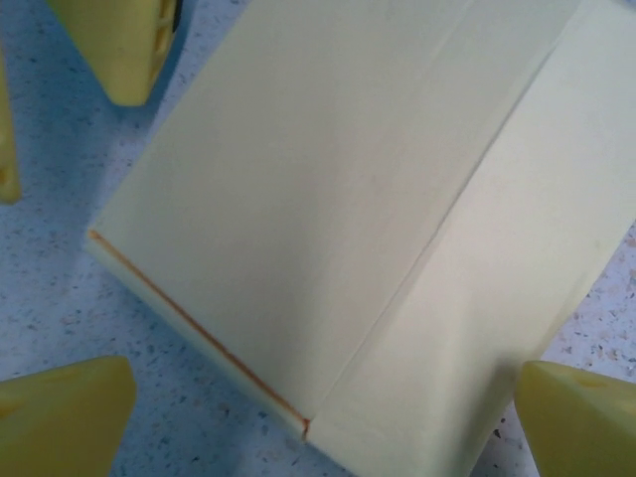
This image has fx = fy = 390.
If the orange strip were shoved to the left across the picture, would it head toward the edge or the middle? the edge
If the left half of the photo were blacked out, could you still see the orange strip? no
